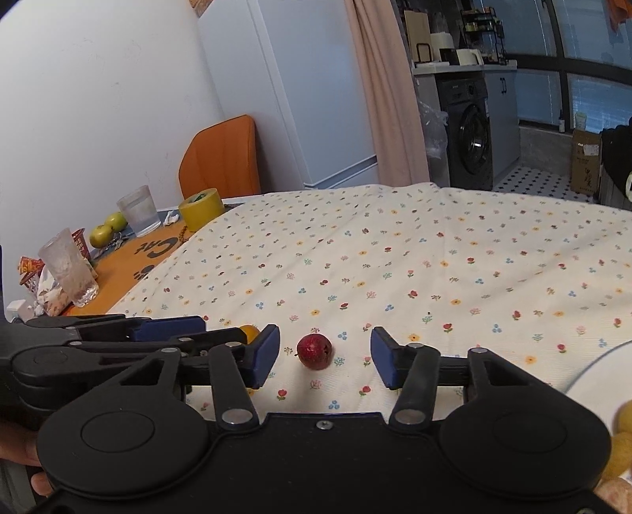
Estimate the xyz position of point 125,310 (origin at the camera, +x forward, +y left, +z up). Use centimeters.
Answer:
(32.4, 26.5, -6.5)

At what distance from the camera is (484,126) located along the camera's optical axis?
1526mm

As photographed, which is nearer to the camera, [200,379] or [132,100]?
[200,379]

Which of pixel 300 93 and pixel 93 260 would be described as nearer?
pixel 93 260

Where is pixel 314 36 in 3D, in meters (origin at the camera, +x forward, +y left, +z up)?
(0.784, 0.035, 0.755)

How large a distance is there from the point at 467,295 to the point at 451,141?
142.5 cm

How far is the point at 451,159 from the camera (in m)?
1.40

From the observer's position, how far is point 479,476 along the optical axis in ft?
0.12

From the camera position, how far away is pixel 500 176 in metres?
1.87

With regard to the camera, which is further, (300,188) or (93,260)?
(300,188)

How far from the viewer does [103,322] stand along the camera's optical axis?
0.16 meters

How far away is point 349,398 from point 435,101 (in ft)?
4.81

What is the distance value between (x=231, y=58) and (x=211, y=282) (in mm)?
999

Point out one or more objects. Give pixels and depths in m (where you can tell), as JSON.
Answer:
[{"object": "white plate", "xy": [593, 370]}, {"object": "small red fruit", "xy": [315, 350], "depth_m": 0.190}]

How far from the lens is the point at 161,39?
34.52 inches

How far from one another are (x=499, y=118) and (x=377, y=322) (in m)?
2.15

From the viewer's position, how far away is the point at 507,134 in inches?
70.79

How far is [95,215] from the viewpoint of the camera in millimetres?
963
